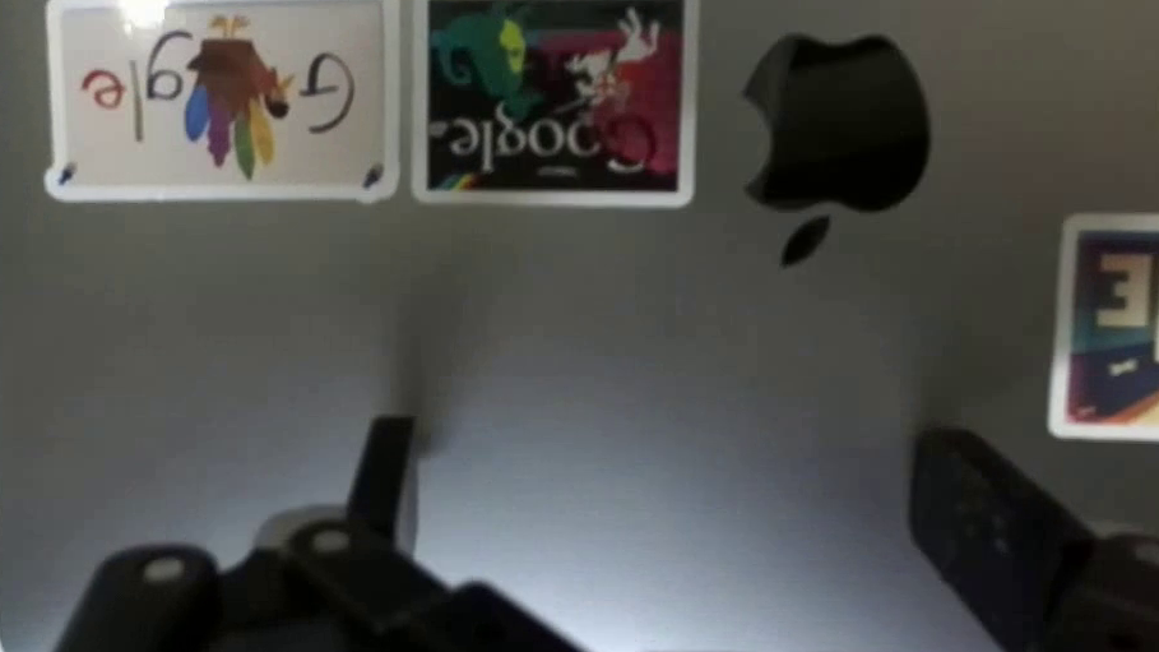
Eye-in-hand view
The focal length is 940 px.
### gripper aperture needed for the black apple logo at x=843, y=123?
2.6 cm

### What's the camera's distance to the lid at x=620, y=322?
16.3 cm

